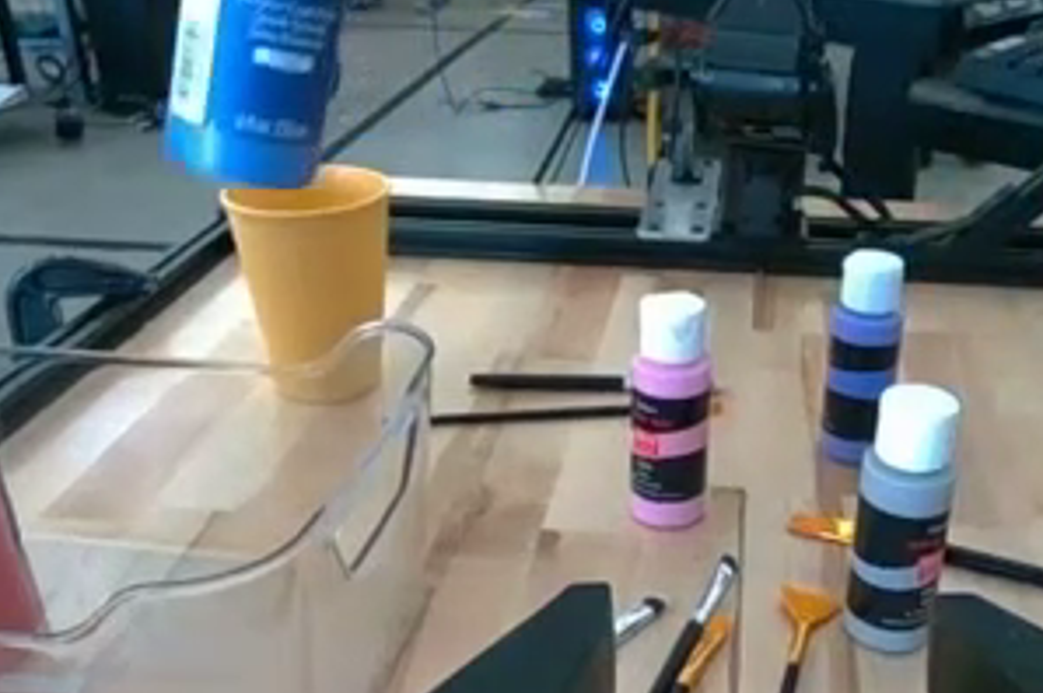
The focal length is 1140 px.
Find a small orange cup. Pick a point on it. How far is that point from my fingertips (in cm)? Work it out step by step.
Where the fingertips would meet: at (776, 635), depth: about 11.0 cm
Small orange cup: at (309, 285), depth: about 55.2 cm
Forward = object depth - fingertip depth = 55.2 - 11.0 = 44.2 cm
Right of the fingertips: about -18.6 cm
Down from the fingertips: about -9.3 cm
Straight-line distance = sqrt(forward^2 + right^2 + down^2) = sqrt(44.2^2 + (-18.6)^2 + (-9.3)^2) = 48.8 cm
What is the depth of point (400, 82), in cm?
351.2
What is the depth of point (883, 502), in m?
0.398
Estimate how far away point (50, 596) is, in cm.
41.3
